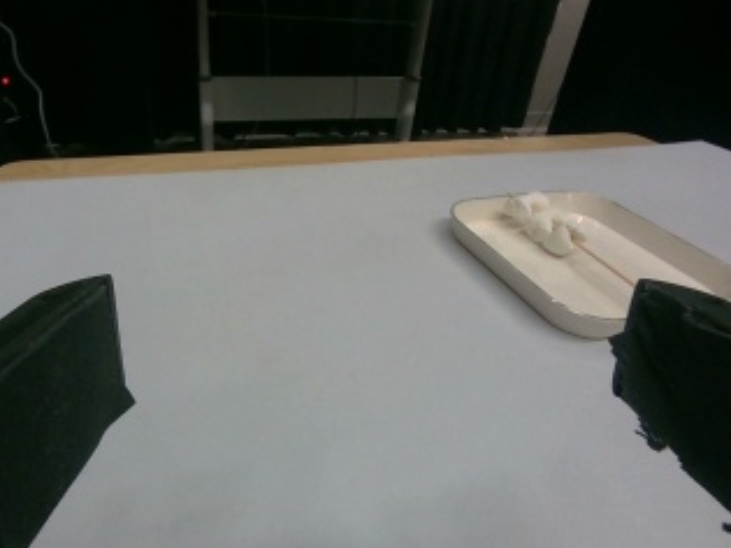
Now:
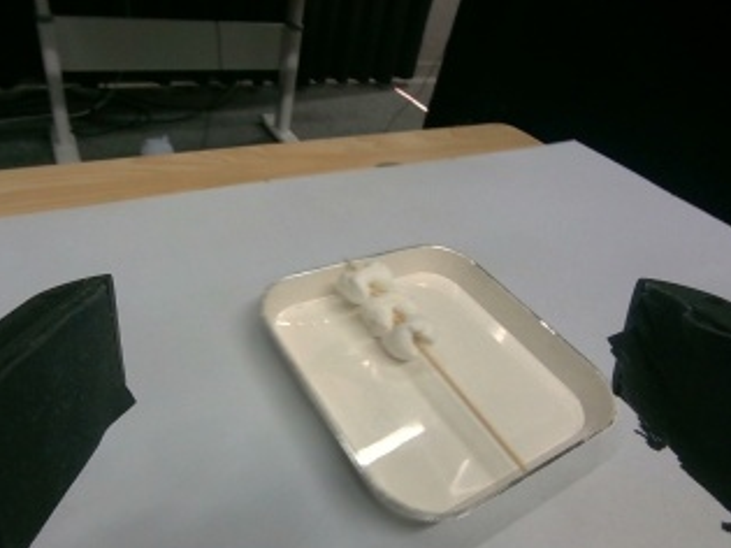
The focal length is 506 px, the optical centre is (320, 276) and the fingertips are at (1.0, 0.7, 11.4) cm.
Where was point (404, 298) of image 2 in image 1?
[559, 212]
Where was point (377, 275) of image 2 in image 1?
[536, 199]
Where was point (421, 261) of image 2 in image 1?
[567, 204]
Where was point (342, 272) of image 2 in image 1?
[507, 200]
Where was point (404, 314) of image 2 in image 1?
[561, 222]
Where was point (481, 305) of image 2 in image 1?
[620, 233]
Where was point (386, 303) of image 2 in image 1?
[545, 215]
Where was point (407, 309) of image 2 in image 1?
[562, 219]
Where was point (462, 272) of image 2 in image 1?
[602, 210]
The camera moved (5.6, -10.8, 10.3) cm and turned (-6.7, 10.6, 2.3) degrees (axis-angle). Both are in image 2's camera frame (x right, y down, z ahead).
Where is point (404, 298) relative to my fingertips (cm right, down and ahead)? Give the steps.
Same point in image 1: (559, 212)
Lens distortion: small
With the camera's turn undone = (559, 212) rotated by (6.7, -10.6, -2.3) degrees = (453, 149)
Disparity in y = 149 - 298 = -149 px
Pixels from centre = 149 - 276 = -127 px
Depth = (focal length × move down - pixels from centre × move ahead) / disparity = (506 × (-10.8) - (-127) × 10.3) / (-149) = (-5464.8 - (-1308.1)) / (-149) = -4156.7 / (-149) = 27.9 cm
Right of the camera = (x - centre x) × depth / focal length = (404 - 320) × 27.9 / 506 = 4.6 cm
Down from the camera = (y - centre y) × depth / focal length = (298 - 276) × 27.9 / 506 = 1.2 cm
Offset = (right, down, depth) - fingertips = (4.6, 1.2, 27.9) - (1.0, 0.7, 11.4) = (3.6, 0.5, 16.5) cm
Between the fingers? no
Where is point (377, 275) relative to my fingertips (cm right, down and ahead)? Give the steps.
Same point in image 1: (536, 199)
Lens distortion: small
With the camera's turn undone = (536, 199) rotated by (6.7, -10.6, -2.3) degrees = (432, 137)
Disparity in y = 137 - 275 = -138 px
Pixels from centre = 137 - 276 = -139 px
Depth = (focal length × move down - pixels from centre × move ahead) / disparity = (506 × (-10.8) - (-139) × 10.3) / (-138) = (-5464.8 - (-1431.7)) / (-138) = -4033.1 / (-138) = 29.2 cm
Right of the camera = (x - centre x) × depth / focal length = (377 - 320) × 29.2 / 506 = 3.3 cm
Down from the camera = (y - centre y) × depth / focal length = (275 - 276) × 29.2 / 506 = -0.1 cm
Offset = (right, down, depth) - fingertips = (3.3, -0.1, 29.2) - (1.0, 0.7, 11.4) = (2.3, -0.8, 17.8) cm
Between the fingers? no
